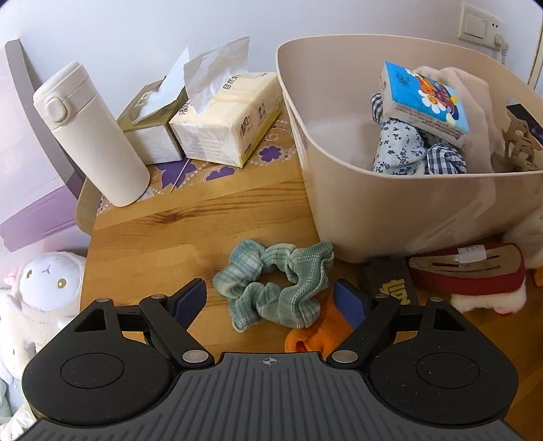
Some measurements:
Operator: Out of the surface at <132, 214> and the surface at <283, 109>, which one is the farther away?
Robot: The surface at <283, 109>.
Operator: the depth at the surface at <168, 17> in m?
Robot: 0.25 m.
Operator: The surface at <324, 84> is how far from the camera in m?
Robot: 0.24 m.
